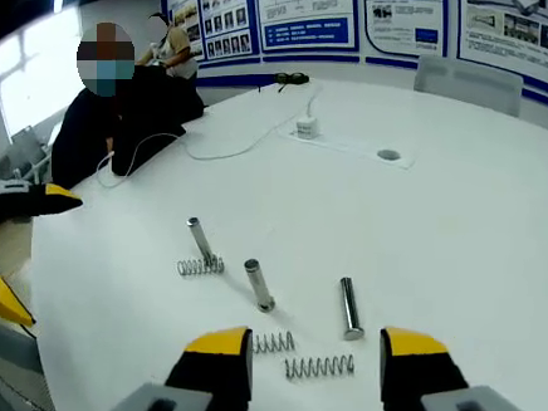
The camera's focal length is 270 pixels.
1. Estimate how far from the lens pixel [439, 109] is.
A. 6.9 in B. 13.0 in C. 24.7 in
C. 24.7 in
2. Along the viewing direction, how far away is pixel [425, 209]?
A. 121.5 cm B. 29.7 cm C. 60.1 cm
B. 29.7 cm
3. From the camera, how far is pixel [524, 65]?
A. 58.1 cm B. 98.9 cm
B. 98.9 cm
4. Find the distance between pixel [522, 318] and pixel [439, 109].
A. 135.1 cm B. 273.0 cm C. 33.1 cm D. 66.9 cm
D. 66.9 cm
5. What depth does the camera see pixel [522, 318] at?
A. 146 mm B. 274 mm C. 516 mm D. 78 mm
A. 146 mm
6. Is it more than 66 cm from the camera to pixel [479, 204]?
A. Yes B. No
B. No
